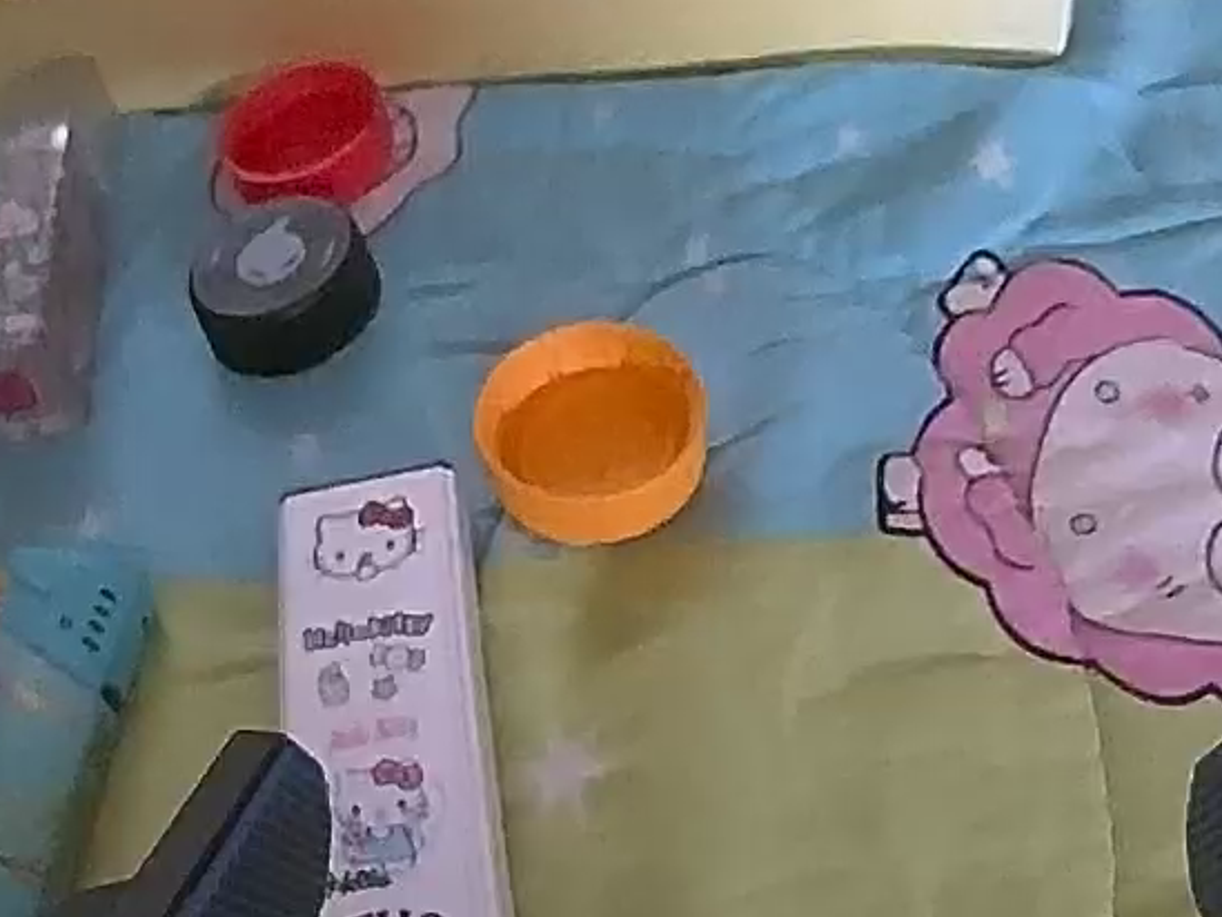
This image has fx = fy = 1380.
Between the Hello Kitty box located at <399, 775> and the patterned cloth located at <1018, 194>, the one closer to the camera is the Hello Kitty box.
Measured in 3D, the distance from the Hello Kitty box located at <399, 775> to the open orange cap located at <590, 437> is 2 inches.
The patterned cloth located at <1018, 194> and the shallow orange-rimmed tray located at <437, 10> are 4 inches apart.
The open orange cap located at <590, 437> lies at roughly 7 inches from the camera.
